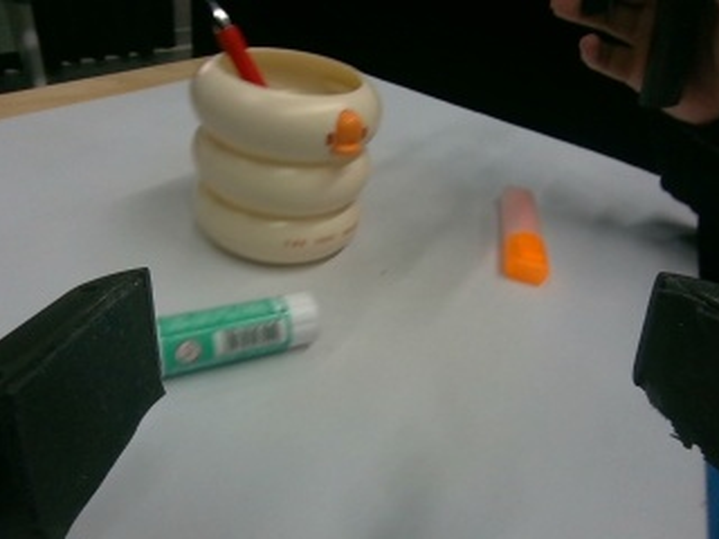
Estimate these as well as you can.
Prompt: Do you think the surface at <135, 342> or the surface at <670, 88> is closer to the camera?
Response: the surface at <135, 342>

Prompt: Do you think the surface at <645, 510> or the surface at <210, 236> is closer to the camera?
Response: the surface at <645, 510>

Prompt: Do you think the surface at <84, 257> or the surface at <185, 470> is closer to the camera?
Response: the surface at <185, 470>

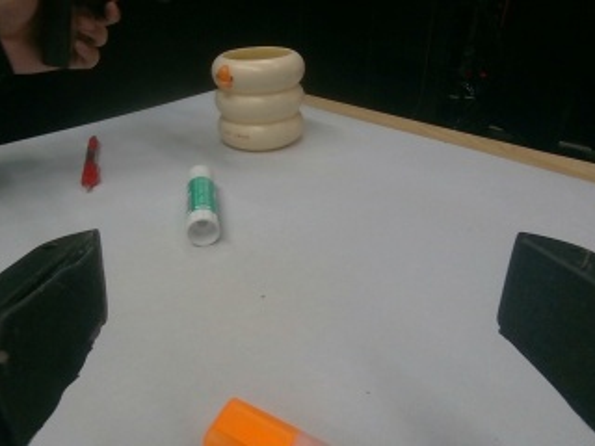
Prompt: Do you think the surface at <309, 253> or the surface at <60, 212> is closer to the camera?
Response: the surface at <309, 253>

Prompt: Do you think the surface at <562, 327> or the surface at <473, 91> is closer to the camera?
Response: the surface at <562, 327>

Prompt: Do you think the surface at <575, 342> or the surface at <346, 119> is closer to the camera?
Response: the surface at <575, 342>

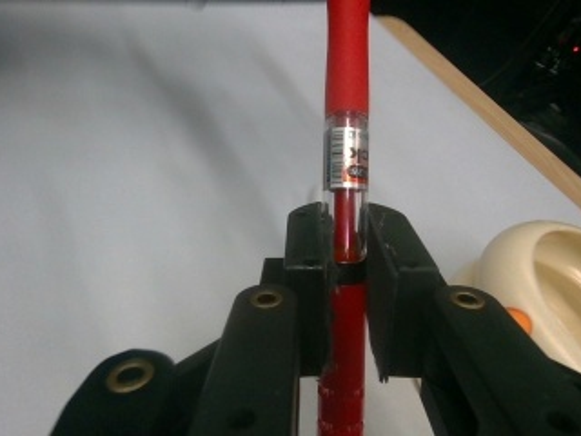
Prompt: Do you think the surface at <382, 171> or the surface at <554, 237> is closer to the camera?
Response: the surface at <554, 237>

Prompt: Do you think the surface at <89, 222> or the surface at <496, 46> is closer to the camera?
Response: the surface at <89, 222>

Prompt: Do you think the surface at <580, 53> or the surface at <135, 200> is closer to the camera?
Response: the surface at <135, 200>

